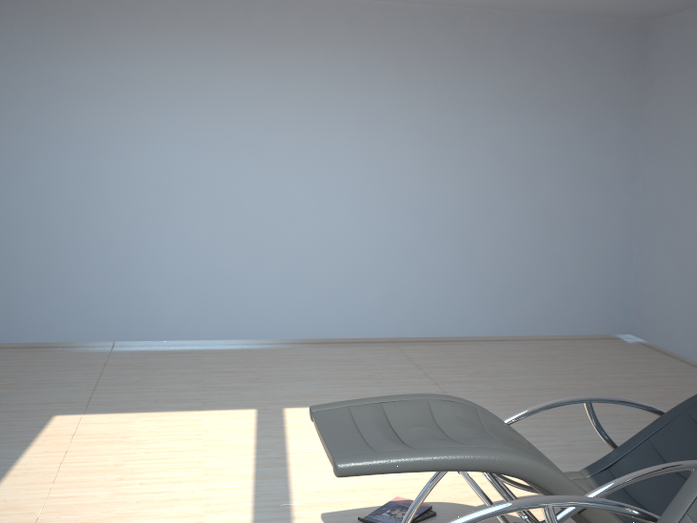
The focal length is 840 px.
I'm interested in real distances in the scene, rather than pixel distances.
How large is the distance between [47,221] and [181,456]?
312 centimetres

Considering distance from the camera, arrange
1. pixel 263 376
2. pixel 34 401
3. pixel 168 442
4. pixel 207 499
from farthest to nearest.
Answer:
pixel 263 376, pixel 34 401, pixel 168 442, pixel 207 499

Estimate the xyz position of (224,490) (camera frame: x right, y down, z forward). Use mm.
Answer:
(-596, 1098, 4086)

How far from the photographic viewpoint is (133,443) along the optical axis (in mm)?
4727

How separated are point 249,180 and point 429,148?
159 centimetres

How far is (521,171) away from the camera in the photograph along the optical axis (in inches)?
296

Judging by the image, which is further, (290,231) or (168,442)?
(290,231)

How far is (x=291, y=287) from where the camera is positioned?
23.9 ft

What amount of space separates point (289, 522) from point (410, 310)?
12.9 feet

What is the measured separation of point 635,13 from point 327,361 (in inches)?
158

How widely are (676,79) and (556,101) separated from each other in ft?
3.36

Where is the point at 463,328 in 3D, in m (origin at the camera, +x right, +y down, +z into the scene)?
(1.04, 0.60, 7.61)

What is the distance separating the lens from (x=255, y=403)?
5539mm

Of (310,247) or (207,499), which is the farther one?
(310,247)

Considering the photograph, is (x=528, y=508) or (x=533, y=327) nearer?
(x=528, y=508)

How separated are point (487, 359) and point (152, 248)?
9.55 ft

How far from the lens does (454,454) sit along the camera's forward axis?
2569 mm

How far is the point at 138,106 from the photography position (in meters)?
6.90

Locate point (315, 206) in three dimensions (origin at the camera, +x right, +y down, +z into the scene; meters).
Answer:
(-0.28, -0.47, 7.25)

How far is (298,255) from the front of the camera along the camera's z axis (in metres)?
7.27

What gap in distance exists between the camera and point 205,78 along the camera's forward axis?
6960 mm

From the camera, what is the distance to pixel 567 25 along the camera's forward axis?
7.44 metres

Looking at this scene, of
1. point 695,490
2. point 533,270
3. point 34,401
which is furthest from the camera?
point 533,270
